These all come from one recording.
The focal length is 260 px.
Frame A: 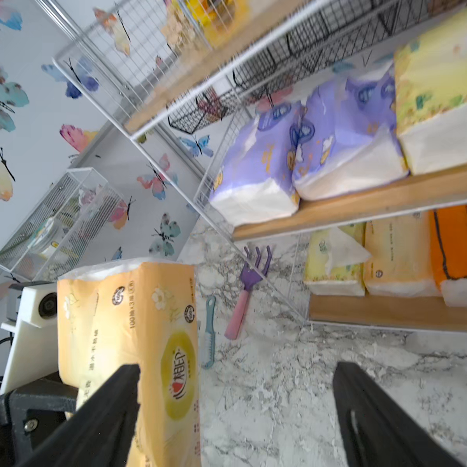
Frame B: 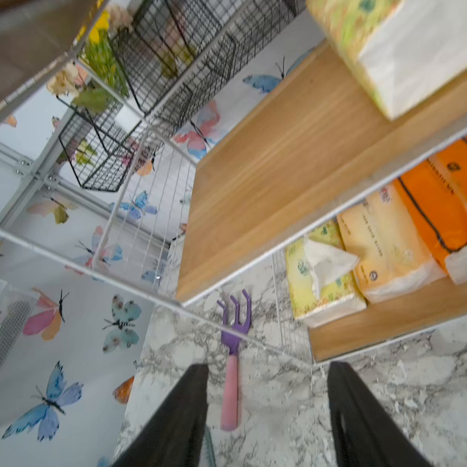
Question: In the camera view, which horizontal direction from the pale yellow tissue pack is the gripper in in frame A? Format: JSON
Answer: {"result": "right"}

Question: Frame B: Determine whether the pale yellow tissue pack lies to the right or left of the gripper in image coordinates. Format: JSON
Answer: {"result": "right"}

